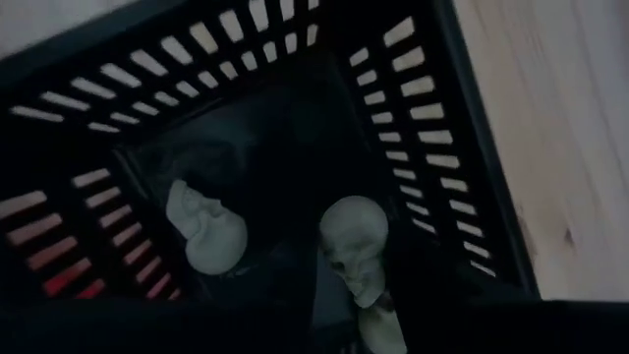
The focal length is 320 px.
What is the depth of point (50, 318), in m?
0.037
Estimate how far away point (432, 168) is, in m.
0.092
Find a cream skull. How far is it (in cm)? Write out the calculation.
Position in the image: (212, 227)
Opposite edges: (167, 204), (239, 259)
Apparent size = √((239 - 167)² + (259 - 204)²) = 91 px
Physical size ≈ 2.9 cm
Depth = focal length · physical size / apparent size = 320 · 2.9 / 91 = 10.2 cm
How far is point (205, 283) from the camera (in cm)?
12.3
